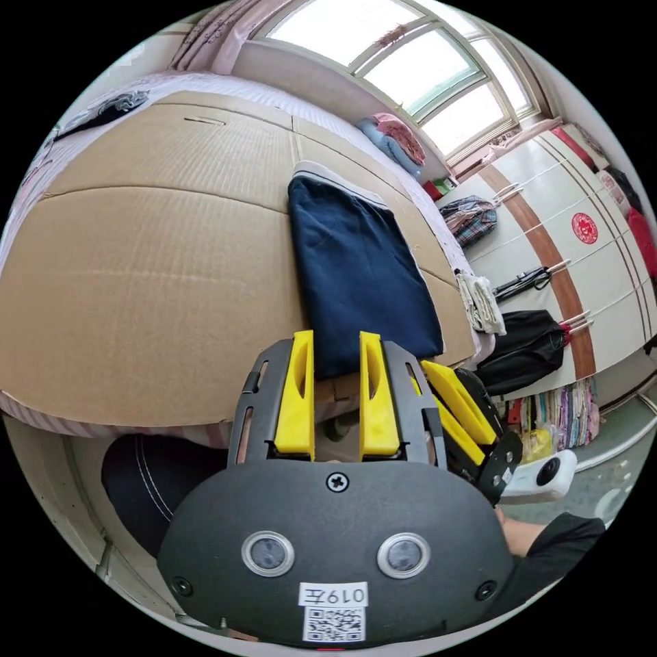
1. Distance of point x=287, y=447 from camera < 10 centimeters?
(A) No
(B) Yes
(B)
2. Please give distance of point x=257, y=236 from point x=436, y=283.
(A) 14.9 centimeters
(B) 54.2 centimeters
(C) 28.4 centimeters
(B)
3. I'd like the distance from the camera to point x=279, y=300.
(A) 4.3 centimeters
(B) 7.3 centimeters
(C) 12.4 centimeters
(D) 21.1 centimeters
(D)
